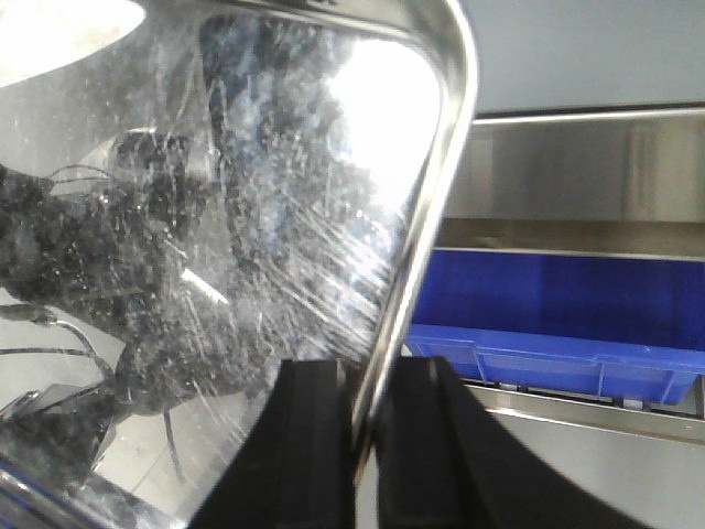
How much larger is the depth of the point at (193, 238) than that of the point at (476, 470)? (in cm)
7.6
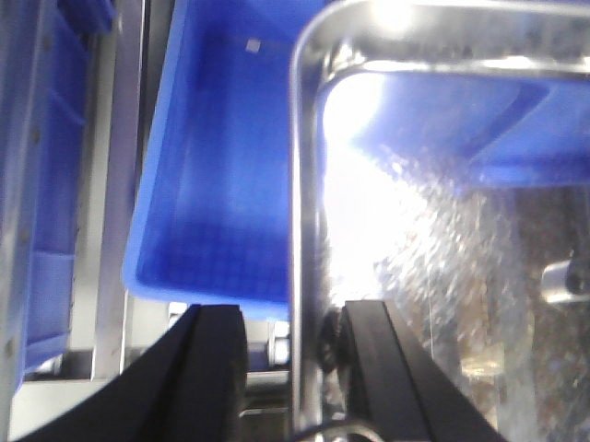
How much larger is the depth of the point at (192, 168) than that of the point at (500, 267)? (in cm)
51.2
